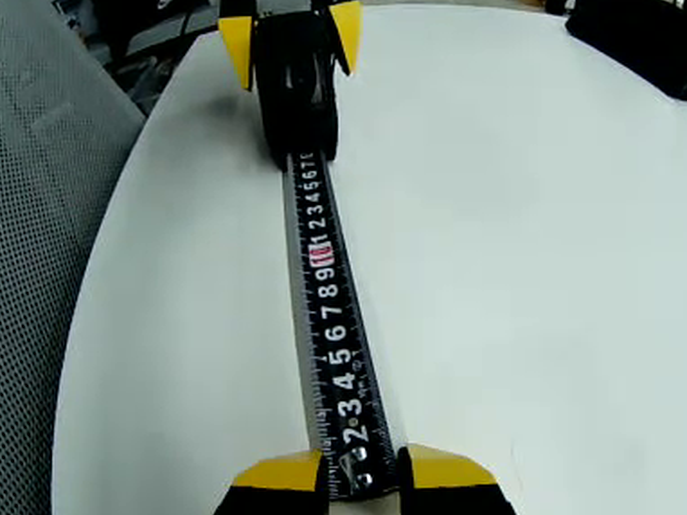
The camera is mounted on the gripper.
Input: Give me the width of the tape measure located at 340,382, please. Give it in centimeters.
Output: Somewhere near 2.5 centimeters.
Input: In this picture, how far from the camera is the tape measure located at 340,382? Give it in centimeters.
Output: 13.6 centimeters.
